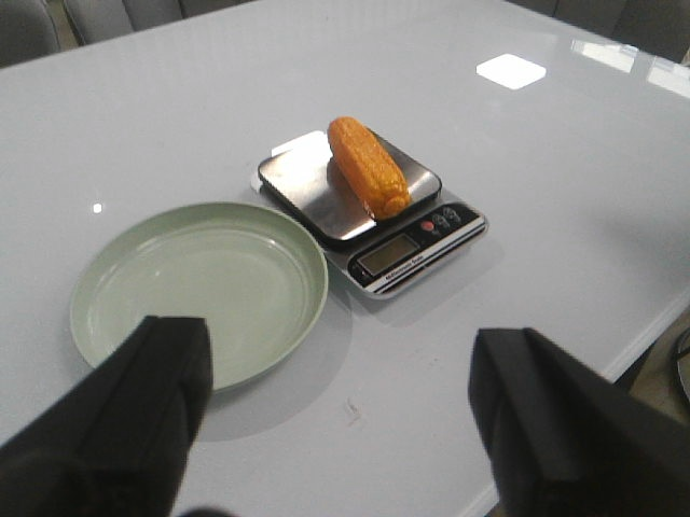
**What width must the gripper clear to close on the corn? I need it in cm.**
4.4 centimetres or so.

